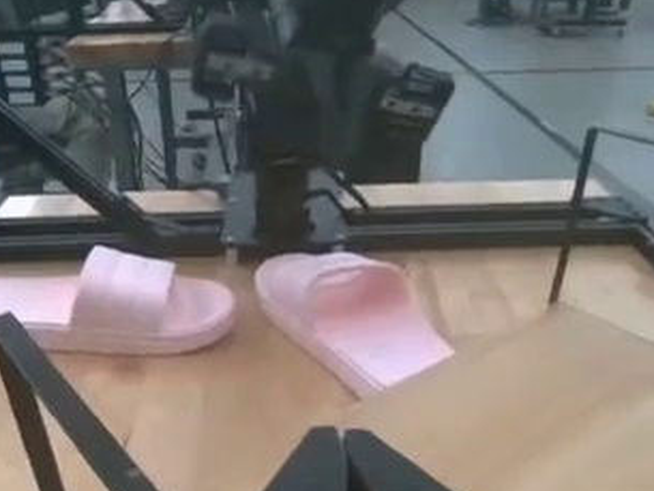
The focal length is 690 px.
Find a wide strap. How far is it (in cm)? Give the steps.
Pixel: (123, 279)
Edges: (79, 284), (165, 305)
Apparent size = √((165 - 79)² + (305 - 284)²) = 89 px
Real size ≈ 6.8 cm
Distance from the camera = focal length · real size / apparent size = 690 · 6.8 / 89 = 52.7 cm
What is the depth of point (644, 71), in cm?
404.0
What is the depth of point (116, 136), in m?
1.90
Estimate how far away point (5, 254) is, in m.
0.69
